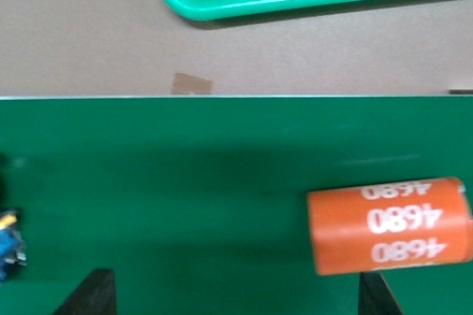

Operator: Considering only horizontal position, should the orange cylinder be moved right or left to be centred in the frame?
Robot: left
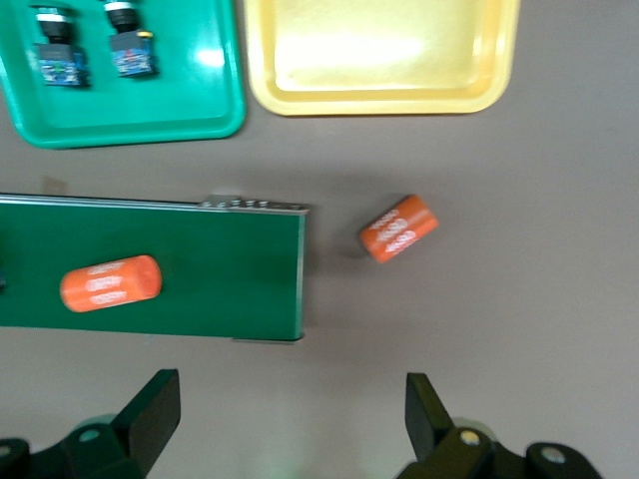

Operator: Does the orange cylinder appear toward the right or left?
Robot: left
